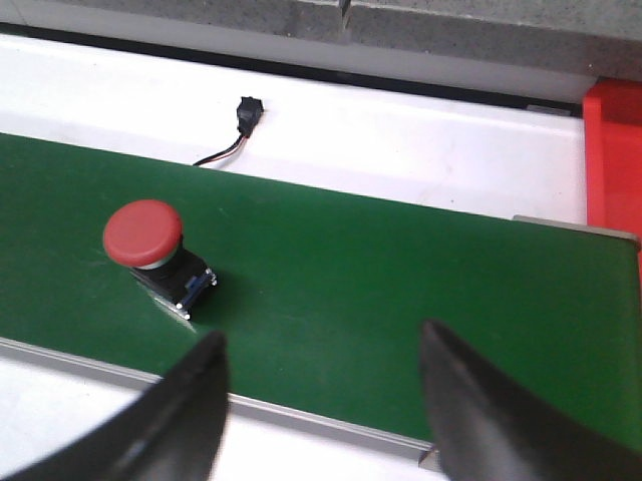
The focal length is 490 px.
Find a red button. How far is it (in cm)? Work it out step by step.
Pixel: (143, 230)
Edge pixels: (103, 233), (181, 233)
Span in pixels = 181 − 103 = 78 px
Physical span ≈ 3.6 cm
Distance from the camera = focal length × physical span ÷ span in pixels = 490 × 3.6 ÷ 78 = 22.6 cm
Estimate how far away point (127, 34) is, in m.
0.519
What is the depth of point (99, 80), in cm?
50.8
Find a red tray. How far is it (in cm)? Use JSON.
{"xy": [614, 102], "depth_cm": 42.6}
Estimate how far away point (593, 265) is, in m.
0.303
